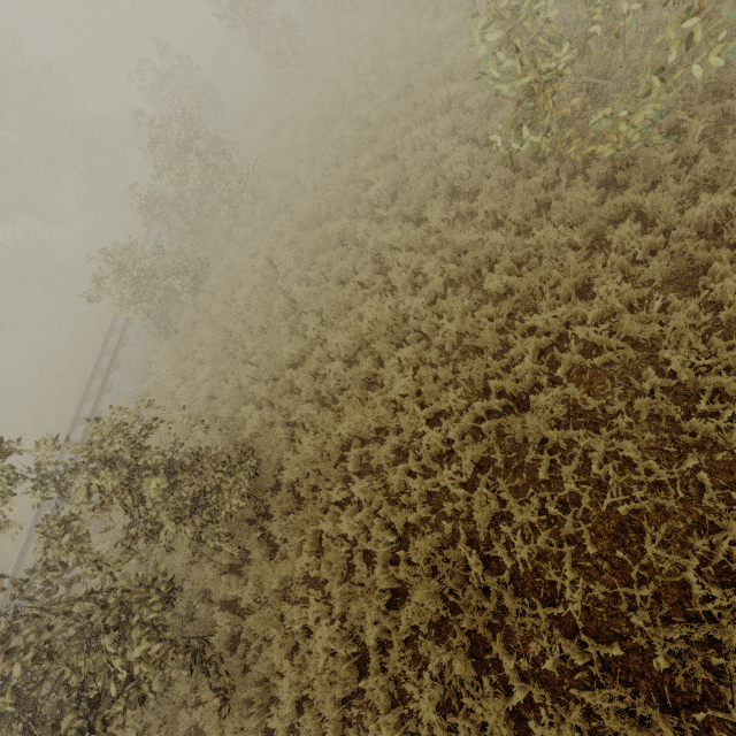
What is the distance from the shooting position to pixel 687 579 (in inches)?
159

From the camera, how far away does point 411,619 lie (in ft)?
18.0

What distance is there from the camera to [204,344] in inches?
494

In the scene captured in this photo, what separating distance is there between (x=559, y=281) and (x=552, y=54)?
307 cm

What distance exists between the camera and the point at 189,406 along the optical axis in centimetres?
1088

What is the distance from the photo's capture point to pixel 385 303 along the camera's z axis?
7.61 m

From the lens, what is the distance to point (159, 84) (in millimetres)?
17891

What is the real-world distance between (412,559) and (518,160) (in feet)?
25.7

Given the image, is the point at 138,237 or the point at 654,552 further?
the point at 138,237

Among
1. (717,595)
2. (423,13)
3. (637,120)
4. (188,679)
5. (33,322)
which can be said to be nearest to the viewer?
(717,595)

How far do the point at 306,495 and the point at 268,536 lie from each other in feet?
4.44

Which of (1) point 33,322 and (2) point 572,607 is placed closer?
(2) point 572,607

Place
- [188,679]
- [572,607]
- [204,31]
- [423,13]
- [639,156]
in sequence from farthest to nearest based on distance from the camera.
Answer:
[204,31]
[423,13]
[188,679]
[639,156]
[572,607]

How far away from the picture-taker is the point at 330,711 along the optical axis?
5129mm

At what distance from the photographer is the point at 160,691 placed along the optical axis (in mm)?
7312

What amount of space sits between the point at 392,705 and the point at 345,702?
846 mm

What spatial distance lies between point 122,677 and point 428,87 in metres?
13.4

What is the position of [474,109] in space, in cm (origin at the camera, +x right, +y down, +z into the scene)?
(254, -616, 877)

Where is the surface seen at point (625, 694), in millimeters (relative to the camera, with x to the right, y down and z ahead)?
(2584, 3277, 3699)

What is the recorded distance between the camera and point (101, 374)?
49.2 ft

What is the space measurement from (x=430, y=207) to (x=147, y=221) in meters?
11.6

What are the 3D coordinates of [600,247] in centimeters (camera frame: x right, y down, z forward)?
(384, -198, 607)

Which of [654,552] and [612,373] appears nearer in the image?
[654,552]
